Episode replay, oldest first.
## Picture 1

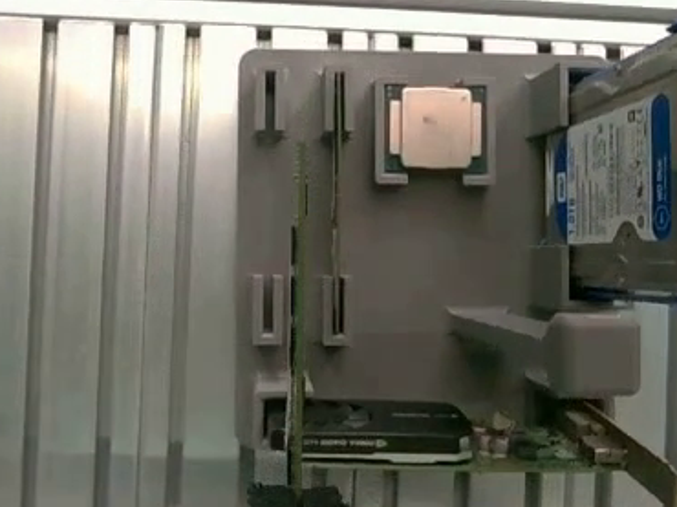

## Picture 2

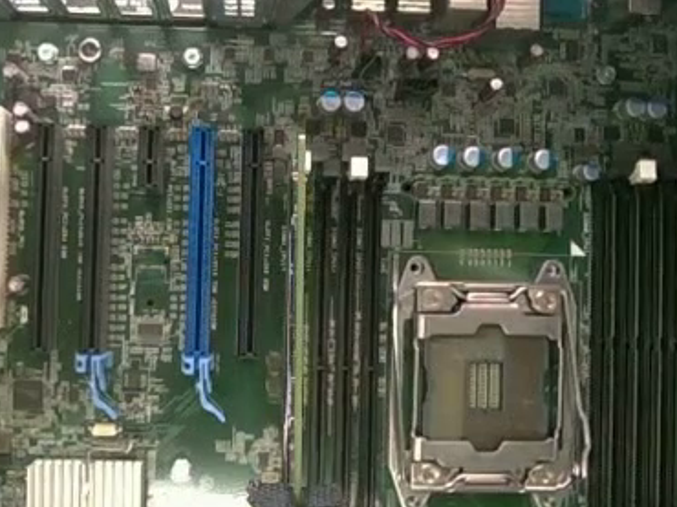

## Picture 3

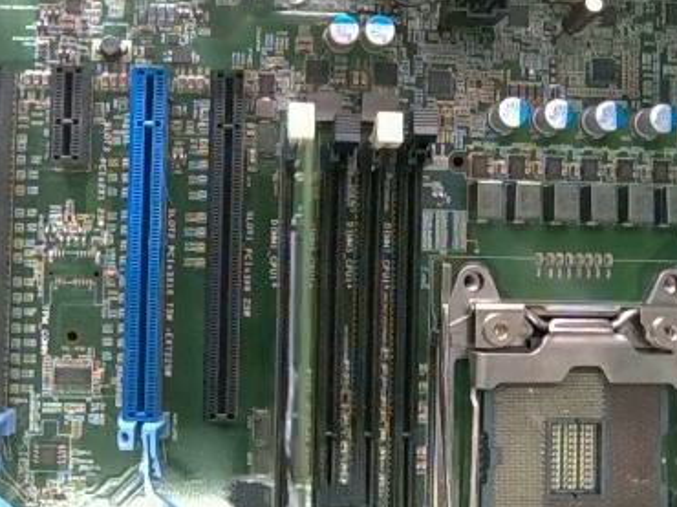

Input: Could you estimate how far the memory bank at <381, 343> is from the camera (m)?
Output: 0.196 meters
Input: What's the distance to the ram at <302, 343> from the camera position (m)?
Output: 0.190 meters
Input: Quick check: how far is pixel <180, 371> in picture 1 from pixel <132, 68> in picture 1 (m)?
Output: 0.169 meters
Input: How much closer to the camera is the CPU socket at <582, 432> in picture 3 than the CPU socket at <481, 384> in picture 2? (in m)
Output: 0.097 meters
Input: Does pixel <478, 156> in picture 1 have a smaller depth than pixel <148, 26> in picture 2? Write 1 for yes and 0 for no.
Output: 0
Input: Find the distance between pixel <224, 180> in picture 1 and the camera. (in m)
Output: 0.392 meters
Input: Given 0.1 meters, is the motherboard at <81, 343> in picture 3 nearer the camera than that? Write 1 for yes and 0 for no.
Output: 0
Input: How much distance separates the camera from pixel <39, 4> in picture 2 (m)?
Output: 0.264 meters
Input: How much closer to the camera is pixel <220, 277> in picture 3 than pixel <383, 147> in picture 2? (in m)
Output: 0.110 meters
